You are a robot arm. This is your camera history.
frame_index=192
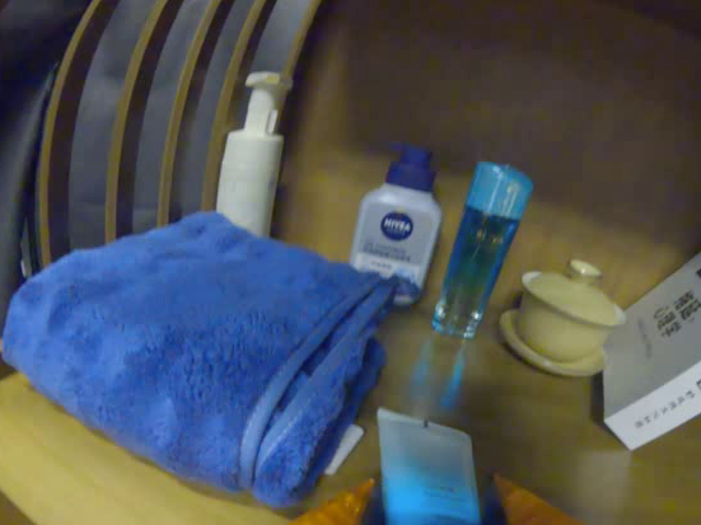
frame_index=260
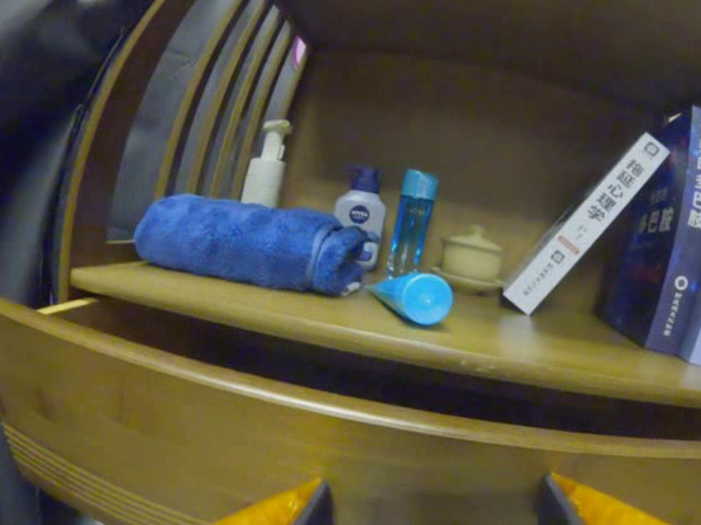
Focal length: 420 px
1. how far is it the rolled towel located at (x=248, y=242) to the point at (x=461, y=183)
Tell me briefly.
Roughly 34.3 cm.
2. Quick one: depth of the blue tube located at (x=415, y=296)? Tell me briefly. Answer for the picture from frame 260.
That's 23.8 cm.
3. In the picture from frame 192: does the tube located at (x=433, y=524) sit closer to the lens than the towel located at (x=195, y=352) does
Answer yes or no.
yes
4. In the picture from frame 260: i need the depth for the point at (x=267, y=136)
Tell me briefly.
Roughly 47.9 cm.
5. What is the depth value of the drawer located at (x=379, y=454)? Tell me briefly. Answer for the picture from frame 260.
Depth: 13.2 cm.
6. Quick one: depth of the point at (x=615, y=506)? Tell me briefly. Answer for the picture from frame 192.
Somewhere near 13.8 cm.
